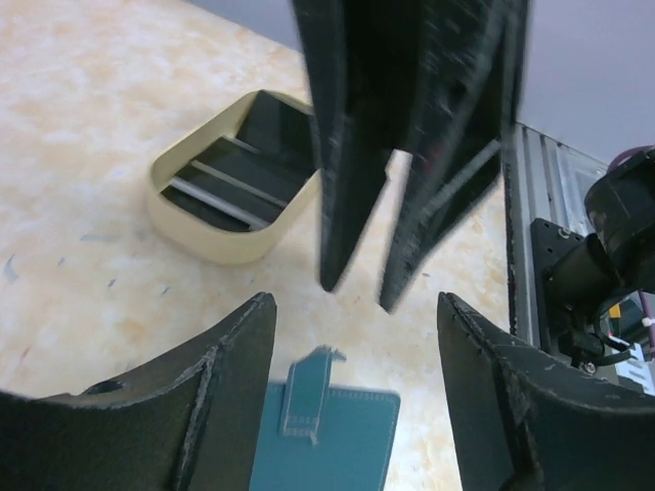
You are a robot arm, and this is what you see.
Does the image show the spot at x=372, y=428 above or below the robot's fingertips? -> below
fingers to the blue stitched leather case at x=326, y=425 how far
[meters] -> approximately 0.112m
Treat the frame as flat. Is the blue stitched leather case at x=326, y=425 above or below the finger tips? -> below
